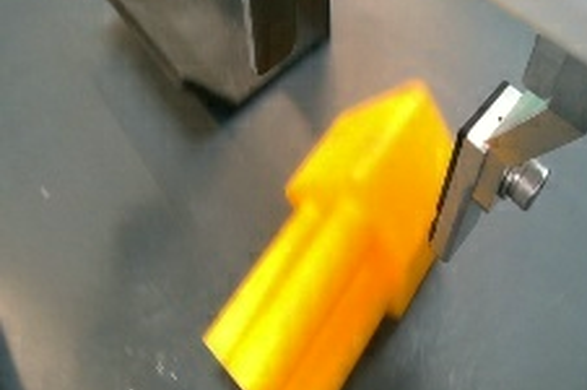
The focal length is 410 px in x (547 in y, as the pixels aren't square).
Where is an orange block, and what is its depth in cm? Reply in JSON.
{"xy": [351, 253], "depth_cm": 14.1}
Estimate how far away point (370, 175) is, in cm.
13.7
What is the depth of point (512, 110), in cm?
10.3
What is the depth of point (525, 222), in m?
0.204
